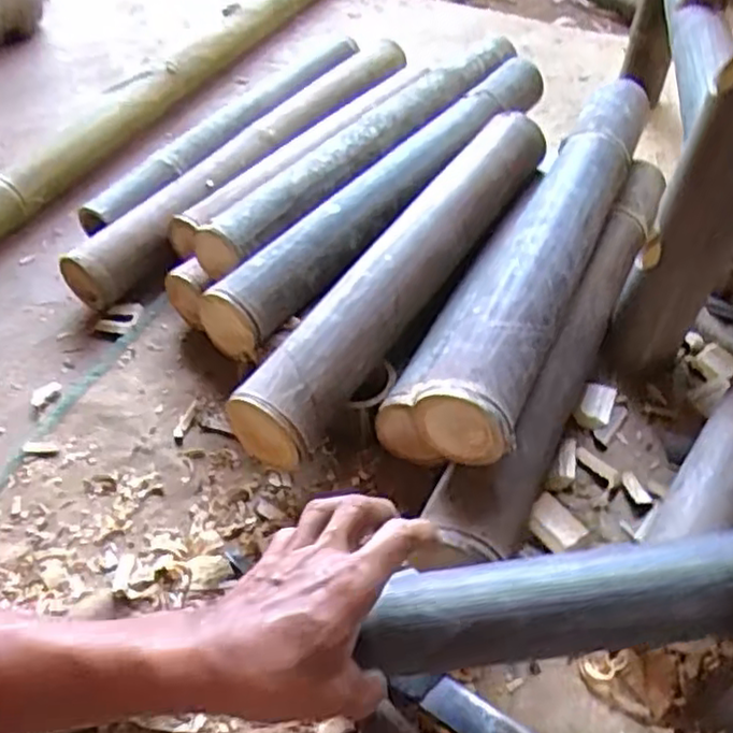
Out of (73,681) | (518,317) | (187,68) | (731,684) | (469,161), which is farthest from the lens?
(187,68)

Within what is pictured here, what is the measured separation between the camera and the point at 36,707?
33.5 cm

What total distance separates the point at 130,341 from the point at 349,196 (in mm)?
302

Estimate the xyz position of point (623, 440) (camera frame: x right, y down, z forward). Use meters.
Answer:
(0.249, 0.071, 0.713)

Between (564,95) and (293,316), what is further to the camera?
(564,95)

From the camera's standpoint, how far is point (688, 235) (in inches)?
25.10

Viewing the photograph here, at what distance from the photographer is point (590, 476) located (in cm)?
67.9

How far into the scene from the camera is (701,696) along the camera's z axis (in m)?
0.54

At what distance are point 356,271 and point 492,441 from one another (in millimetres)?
231

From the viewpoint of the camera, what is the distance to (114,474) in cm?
71.5

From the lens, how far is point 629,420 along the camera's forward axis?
0.72 meters

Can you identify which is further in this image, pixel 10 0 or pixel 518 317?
pixel 10 0

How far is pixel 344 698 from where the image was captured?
39.0cm

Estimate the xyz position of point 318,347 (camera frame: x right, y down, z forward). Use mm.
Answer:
(-42, -16, 646)

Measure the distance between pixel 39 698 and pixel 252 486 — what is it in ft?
1.19

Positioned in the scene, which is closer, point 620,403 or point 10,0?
point 620,403

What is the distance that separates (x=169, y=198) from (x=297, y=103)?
274 millimetres

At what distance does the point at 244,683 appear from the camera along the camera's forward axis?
36.6cm

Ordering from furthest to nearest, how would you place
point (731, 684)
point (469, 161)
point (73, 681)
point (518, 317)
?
point (469, 161) → point (518, 317) → point (731, 684) → point (73, 681)

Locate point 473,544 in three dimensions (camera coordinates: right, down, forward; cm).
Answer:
(8.1, 13.5, 55.8)

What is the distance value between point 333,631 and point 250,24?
4.000 ft

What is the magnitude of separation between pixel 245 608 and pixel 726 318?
635mm

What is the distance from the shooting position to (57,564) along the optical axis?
0.64 m
